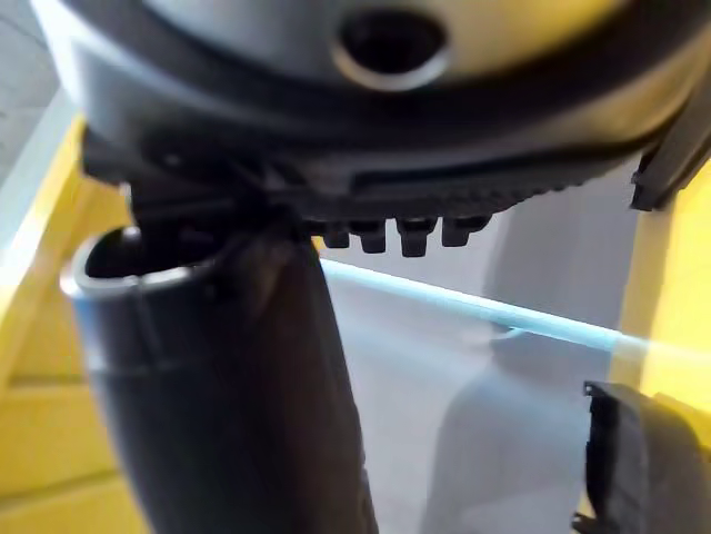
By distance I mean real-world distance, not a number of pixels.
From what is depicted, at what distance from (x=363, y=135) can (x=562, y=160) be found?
0.122ft

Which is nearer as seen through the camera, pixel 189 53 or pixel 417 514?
pixel 189 53

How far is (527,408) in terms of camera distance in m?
0.15

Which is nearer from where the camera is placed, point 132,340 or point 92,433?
point 132,340

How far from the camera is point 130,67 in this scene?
66mm

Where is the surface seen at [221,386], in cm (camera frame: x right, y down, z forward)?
(-1.8, 1.5, 4.4)

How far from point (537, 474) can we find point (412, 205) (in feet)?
0.50

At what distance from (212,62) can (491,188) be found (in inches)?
2.61

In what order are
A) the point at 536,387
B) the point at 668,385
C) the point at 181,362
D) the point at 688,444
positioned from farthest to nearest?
the point at 536,387 > the point at 668,385 > the point at 688,444 > the point at 181,362

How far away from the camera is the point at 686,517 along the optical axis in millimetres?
61

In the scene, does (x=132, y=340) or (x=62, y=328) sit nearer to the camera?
(x=132, y=340)

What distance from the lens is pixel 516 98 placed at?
2.80 inches

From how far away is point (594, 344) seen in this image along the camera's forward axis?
0.15 meters

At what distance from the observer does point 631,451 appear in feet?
0.29

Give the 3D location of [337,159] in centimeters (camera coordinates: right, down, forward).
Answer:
(-0.5, -2.2, 6.6)

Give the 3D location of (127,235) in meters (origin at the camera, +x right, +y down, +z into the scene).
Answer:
(-0.039, -0.006, 0.055)

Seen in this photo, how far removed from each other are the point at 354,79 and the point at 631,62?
0.05 m

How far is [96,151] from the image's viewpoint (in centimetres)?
6.3

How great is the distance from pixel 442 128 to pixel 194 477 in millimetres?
74

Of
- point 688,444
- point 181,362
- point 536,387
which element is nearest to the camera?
point 181,362

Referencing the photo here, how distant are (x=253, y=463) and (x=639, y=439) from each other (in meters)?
0.10

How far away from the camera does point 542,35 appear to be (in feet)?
0.21

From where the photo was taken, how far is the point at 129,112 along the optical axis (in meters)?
0.07
